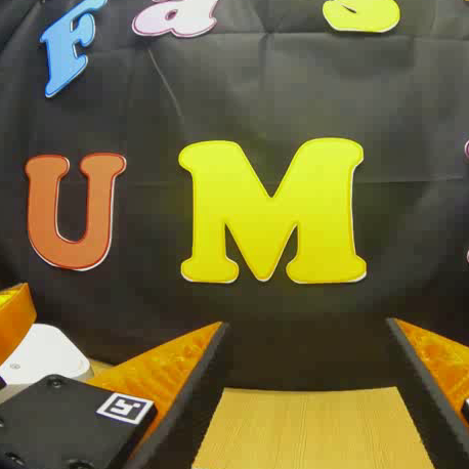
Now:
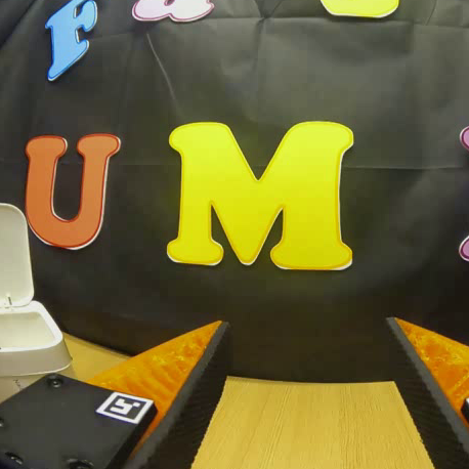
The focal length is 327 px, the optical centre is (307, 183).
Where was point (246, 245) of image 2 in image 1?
[261, 261]
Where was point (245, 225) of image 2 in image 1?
[259, 242]
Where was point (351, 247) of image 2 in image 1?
[365, 259]
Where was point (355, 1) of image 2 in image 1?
[358, 16]
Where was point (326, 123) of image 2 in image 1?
[336, 139]
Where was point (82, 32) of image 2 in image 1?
[80, 47]
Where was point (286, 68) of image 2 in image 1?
[292, 84]
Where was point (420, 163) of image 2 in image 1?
[427, 175]
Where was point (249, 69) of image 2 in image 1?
[256, 85]
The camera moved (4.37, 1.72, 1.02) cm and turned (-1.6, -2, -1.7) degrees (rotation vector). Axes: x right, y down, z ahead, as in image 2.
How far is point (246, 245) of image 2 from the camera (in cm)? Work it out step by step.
Same point in image 1: (261, 261)
Lens distortion: too large to triangulate
Depth: about 58.3 cm
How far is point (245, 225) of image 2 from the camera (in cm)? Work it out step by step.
Same point in image 1: (259, 242)
Lens distortion: too large to triangulate
Depth: about 58.6 cm
